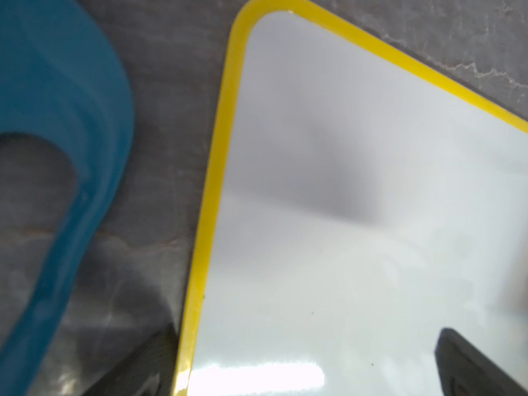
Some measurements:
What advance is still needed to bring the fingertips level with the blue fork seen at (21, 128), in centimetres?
0.6
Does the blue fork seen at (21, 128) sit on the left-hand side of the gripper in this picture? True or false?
True
